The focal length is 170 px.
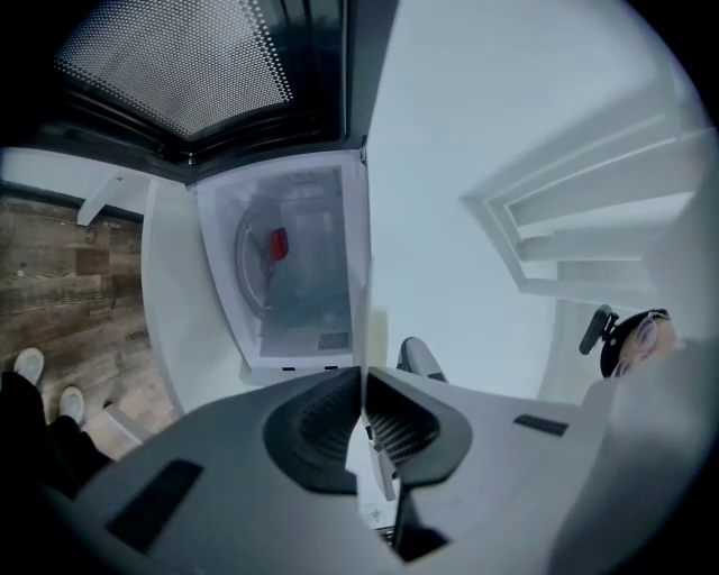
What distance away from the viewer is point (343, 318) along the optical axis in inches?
13.84

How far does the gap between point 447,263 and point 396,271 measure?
244mm

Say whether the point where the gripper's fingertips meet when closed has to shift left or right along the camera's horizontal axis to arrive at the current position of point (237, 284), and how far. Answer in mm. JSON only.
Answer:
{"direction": "left", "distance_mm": 194}

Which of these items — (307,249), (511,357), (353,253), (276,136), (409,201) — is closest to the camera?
(276,136)

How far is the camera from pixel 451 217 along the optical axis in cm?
68.1

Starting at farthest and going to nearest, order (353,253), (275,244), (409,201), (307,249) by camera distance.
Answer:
(409,201) > (307,249) > (275,244) > (353,253)

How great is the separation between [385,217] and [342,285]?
1.220ft

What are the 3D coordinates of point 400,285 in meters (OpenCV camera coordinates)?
(0.154, 0.005, 0.693)

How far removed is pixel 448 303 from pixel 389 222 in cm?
44.8

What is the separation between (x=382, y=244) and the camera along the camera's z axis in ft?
2.177

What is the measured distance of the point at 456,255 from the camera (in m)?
0.706

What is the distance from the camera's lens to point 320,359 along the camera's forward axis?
0.260 m

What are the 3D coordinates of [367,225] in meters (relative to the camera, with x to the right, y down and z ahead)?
(0.006, -0.072, 0.198)

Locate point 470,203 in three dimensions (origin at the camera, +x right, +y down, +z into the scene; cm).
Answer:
(50.6, -38.4, 68.3)

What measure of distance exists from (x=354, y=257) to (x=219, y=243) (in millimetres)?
184

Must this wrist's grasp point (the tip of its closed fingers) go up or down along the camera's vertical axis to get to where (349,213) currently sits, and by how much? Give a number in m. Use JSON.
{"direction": "up", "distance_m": 0.137}

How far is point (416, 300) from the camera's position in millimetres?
708

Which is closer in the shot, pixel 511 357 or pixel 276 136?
pixel 276 136

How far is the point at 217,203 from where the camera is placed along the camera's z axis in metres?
0.169

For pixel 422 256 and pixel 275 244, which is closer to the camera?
pixel 275 244

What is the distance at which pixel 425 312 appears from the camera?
719 mm

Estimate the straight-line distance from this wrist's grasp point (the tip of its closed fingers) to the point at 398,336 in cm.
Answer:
65.0

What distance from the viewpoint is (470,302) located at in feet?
2.430

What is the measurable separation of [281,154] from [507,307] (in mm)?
1124

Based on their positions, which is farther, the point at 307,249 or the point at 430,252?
the point at 430,252

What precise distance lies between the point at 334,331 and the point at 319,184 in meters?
0.308

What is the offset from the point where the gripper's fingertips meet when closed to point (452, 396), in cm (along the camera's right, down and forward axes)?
(3.1, -0.3, -4.8)
